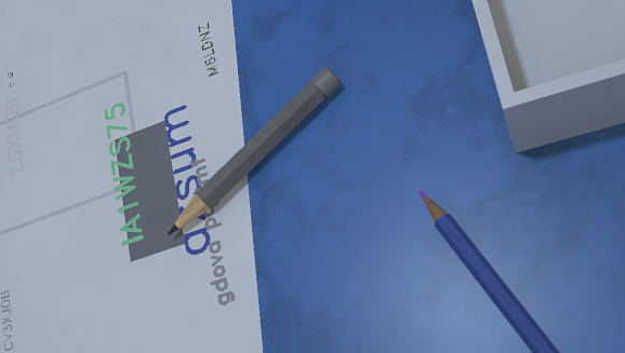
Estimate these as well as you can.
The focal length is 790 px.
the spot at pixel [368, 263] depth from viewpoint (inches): 12
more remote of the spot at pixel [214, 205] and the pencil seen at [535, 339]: spot at pixel [214, 205]
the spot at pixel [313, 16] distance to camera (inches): 13
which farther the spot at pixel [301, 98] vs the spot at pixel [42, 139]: spot at pixel [42, 139]
